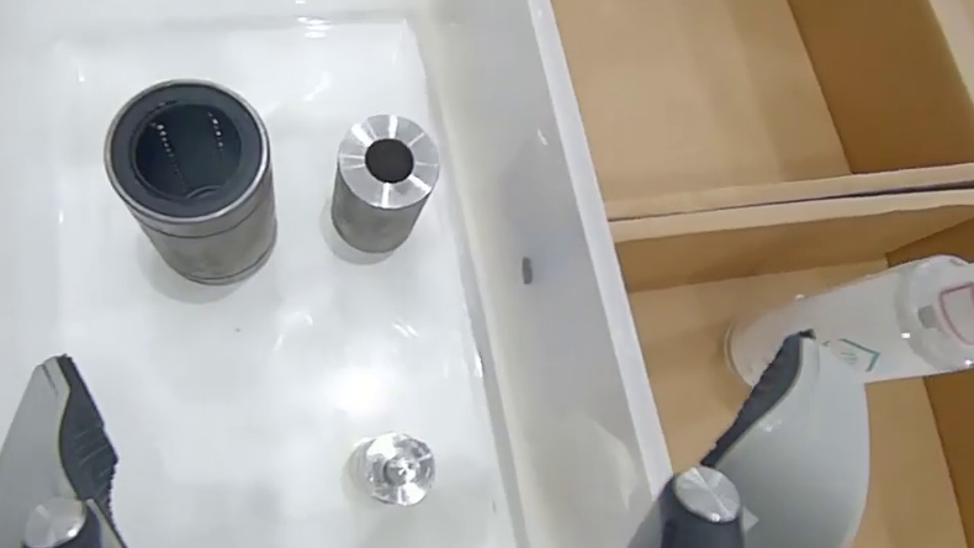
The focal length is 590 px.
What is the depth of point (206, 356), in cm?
24.3
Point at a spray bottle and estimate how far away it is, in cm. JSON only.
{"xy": [931, 306], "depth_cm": 18.1}
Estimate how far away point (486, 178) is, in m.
0.247
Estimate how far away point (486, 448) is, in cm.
25.3
